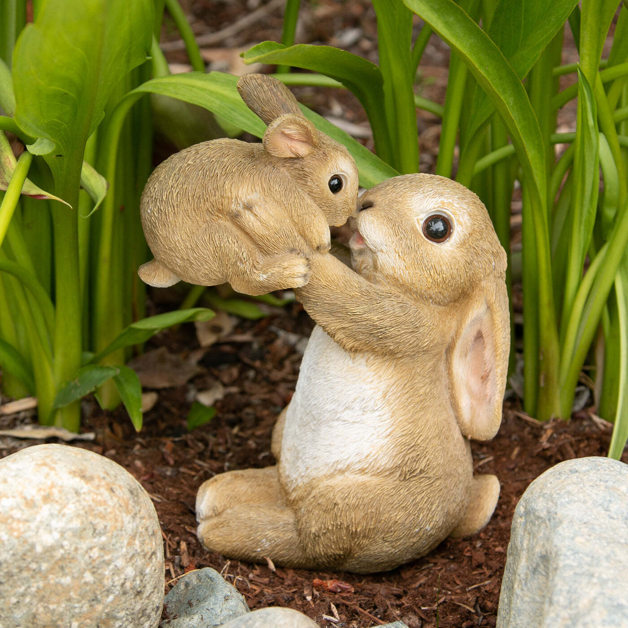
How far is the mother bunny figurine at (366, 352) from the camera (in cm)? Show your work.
Edge pixels: (464, 186), (280, 565)
True span ≈ 24.5 cm
Span in pixels = sqrt((464 - 280)^2 + (565 - 186)^2) = 421 px
Focal length ≈ 2270 px
Depth = focal length * true span / span in pixels = 2270 * 24.5 / 421 = 132.1 cm
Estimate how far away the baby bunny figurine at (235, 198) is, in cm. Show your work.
Edge pixels: (144, 186), (358, 184)
True span ≈ 12.1 cm
Span in pixels = sqrt((358 - 144)^2 + (186 - 184)^2) = 214 px
Depth = focal length * true span / span in pixels = 2270 * 12.1 / 214 = 128.4 cm
